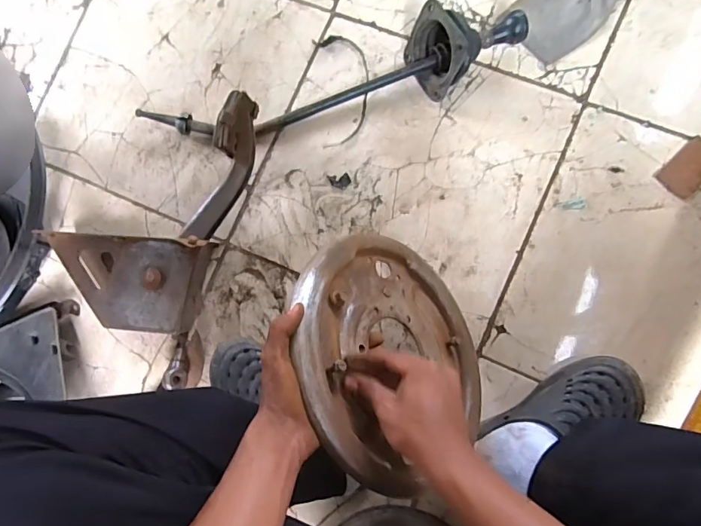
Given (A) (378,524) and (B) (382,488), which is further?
(A) (378,524)

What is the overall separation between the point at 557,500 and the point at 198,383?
475mm

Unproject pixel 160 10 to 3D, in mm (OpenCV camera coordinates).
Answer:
(-302, -400, 724)

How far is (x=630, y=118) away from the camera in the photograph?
2.276 ft

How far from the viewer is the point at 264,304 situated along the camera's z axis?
0.677m

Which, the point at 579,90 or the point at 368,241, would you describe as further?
the point at 579,90

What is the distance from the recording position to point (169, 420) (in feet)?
1.511

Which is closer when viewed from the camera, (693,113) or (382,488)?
(382,488)

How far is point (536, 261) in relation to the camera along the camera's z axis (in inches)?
26.47

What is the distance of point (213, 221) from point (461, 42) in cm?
39.9

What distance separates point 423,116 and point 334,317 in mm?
362

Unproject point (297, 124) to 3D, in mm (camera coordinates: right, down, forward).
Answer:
(-83, -209, 704)

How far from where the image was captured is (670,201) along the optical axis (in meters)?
0.674

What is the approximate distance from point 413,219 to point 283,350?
330mm

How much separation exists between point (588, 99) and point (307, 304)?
0.519m

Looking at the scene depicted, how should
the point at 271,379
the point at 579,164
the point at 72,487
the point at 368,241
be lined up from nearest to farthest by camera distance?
the point at 72,487, the point at 271,379, the point at 368,241, the point at 579,164

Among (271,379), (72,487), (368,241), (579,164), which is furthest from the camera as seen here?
(579,164)

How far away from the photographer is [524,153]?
0.691 meters

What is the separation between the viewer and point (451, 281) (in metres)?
0.669

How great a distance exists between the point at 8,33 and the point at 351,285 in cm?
70.9

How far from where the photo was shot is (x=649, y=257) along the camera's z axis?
660 millimetres

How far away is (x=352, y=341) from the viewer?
0.507 m

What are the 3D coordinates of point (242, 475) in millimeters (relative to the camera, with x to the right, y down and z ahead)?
(-92, 179, 372)
